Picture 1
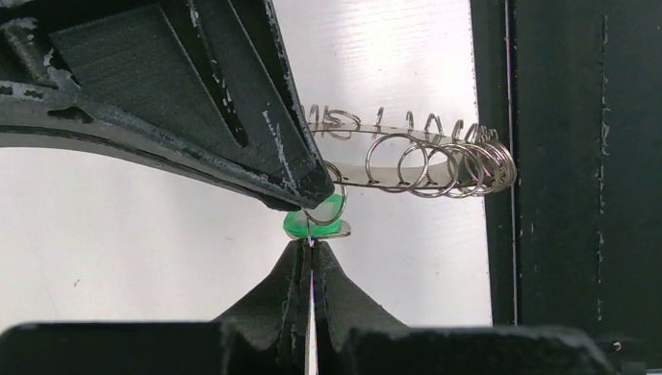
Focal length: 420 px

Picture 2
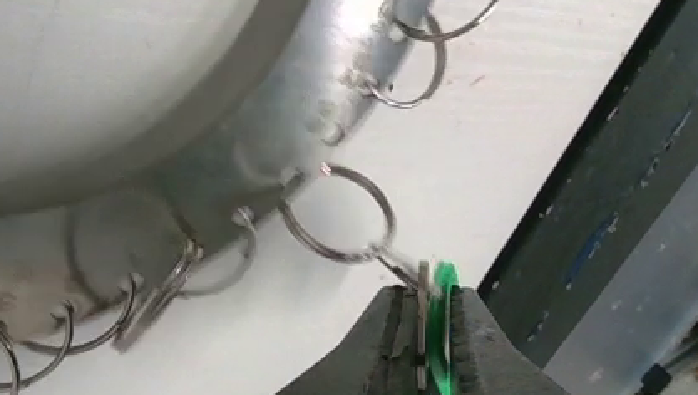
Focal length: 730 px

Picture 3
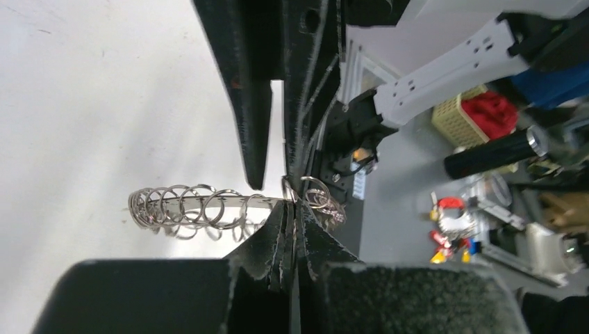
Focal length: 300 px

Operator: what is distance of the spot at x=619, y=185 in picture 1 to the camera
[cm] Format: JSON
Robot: {"value_cm": 33.6}
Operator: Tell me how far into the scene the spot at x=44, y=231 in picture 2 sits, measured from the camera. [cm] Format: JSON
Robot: {"value_cm": 12.7}
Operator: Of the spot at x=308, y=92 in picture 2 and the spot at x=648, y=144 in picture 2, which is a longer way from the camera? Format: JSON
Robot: {"value": "spot at x=648, y=144 in picture 2"}
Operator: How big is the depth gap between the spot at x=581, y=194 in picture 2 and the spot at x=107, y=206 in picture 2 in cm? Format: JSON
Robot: {"value_cm": 14.6}
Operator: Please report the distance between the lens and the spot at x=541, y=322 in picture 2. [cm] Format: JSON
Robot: {"value_cm": 35.6}
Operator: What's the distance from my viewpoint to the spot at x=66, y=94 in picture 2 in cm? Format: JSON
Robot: {"value_cm": 11.3}
